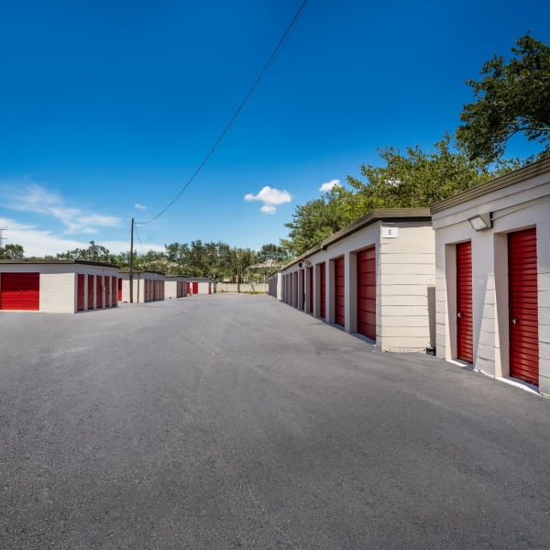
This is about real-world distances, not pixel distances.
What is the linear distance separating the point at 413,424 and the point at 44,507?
11.2 feet

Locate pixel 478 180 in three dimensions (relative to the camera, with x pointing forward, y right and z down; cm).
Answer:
(2547, 1406, -654)

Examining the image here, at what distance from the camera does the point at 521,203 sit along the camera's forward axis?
561 centimetres

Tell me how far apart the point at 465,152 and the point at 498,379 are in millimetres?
24368

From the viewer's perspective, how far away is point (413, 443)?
11.6 ft

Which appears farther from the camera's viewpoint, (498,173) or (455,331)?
(498,173)

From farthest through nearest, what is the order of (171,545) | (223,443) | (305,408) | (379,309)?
(379,309) > (305,408) > (223,443) > (171,545)

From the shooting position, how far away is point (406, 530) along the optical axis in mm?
2287

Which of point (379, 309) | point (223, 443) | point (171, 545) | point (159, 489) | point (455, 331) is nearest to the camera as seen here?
point (171, 545)

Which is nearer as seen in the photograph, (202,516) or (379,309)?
(202,516)

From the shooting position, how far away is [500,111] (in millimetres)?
14688

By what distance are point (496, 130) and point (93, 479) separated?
18.1m

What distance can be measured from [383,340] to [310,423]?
5.32 m

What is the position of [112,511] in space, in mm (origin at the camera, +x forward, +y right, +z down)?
(2471, -1088, 1584)

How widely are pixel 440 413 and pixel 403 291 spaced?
4.80m

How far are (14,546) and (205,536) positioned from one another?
1.10 meters

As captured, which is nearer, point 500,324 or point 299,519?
point 299,519

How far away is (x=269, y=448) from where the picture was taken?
11.2 ft

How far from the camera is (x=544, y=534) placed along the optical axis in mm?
2252

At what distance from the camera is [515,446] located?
3.46 m

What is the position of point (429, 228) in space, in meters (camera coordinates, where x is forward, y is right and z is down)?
(8.84, 3.70, -1.11)

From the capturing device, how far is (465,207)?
7.04 meters

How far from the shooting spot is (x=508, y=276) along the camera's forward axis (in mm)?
6141
